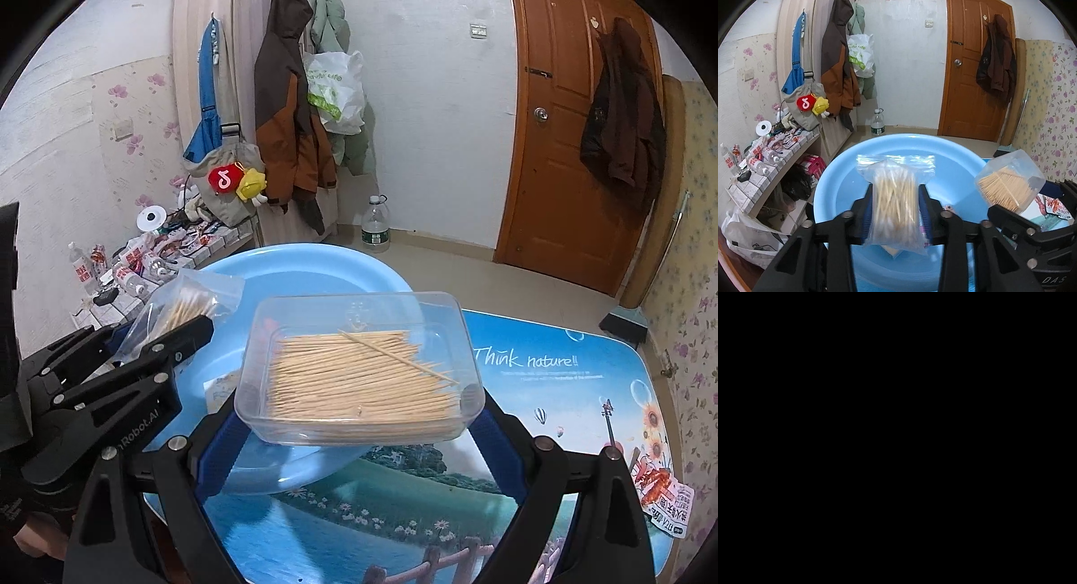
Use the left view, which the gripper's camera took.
Operator: Does the glossy landscape-printed bench at 560,404 or the point at 504,338 sit farther from the camera?
Robot: point at 504,338
Operator: Please identify which of the point at 167,263 and the point at 439,270 is nearest the camera.
Robot: point at 167,263
Operator: The point at 167,263 to the glossy landscape-printed bench at 560,404, how far? Measure in millimetres.
Robot: 1046
Operator: Give me the range from the camera to the point at 263,159. Measure in millimetres.
Robot: 856
Operator: What's the camera depth reading for the point at 506,143? Measure in millimetres.
Robot: 1052
